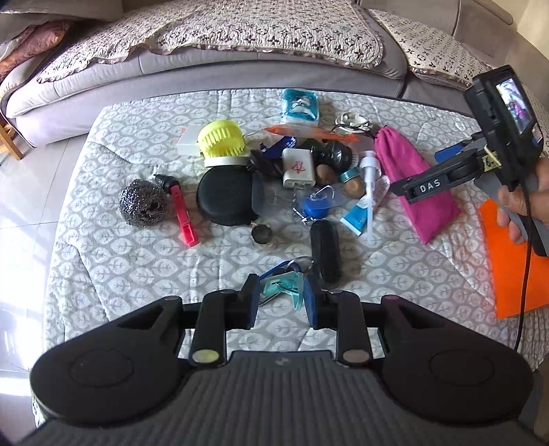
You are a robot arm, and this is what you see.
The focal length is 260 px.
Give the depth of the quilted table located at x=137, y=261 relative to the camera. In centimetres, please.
around 23.1 cm
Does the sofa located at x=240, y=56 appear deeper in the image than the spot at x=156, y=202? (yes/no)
yes
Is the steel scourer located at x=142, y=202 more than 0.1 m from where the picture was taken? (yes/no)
yes
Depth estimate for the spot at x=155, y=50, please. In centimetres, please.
around 53.6 cm
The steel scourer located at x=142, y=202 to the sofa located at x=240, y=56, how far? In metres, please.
around 0.594 m
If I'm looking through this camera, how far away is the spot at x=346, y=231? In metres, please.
around 0.271 m
